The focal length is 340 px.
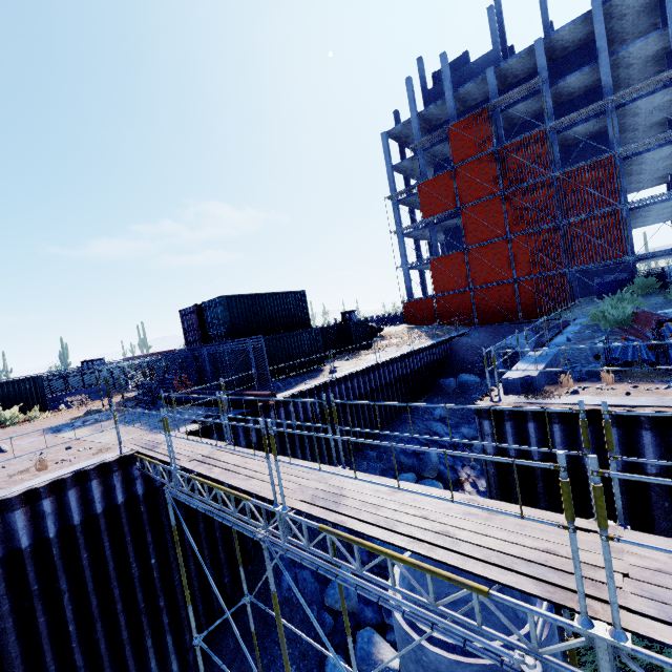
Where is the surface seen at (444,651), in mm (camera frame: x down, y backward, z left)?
(5887, -6270, -2028)

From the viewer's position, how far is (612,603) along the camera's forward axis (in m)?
2.56

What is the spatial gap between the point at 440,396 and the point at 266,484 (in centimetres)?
1877

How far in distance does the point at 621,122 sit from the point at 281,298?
33039mm

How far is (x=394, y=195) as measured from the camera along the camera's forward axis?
38.3 m

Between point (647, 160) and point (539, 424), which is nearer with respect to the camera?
point (539, 424)

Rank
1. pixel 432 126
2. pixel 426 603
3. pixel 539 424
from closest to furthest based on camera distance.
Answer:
pixel 426 603 → pixel 539 424 → pixel 432 126

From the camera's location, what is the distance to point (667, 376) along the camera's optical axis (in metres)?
8.39

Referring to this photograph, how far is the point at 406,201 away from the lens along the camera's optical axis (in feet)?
131

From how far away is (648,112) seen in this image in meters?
27.9

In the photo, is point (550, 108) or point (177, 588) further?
point (550, 108)

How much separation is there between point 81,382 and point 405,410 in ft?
81.6

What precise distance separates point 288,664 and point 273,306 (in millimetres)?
16870

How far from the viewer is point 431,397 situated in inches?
901

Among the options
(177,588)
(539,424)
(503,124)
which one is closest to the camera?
(539,424)

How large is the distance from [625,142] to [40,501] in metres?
49.7

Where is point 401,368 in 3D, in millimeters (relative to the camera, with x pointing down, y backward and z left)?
(2028, -21281, -4156)

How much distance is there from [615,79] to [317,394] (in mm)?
38195

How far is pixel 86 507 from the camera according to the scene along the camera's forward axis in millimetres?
8953

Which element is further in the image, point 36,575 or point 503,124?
point 503,124

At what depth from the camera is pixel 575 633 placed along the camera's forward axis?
8016mm

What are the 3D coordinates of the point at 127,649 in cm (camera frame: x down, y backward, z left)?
(857, -919, 570)

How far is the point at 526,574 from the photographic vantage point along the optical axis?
3229 mm
